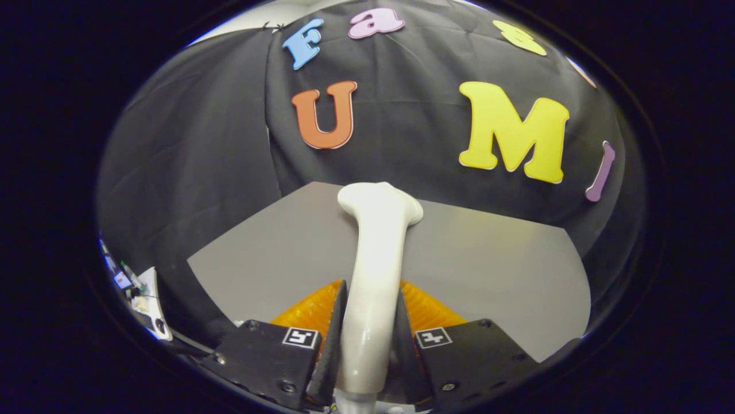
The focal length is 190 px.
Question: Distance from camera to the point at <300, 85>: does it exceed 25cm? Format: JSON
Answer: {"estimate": true}

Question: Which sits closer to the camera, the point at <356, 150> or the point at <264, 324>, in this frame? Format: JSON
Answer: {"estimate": "point at <264, 324>"}

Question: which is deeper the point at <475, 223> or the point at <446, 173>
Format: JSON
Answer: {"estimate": "point at <446, 173>"}

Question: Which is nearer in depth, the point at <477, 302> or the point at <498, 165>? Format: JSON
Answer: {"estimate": "point at <477, 302>"}

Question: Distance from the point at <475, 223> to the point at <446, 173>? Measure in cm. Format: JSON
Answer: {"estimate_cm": 33}

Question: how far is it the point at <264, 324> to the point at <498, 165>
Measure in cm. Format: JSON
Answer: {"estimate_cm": 61}

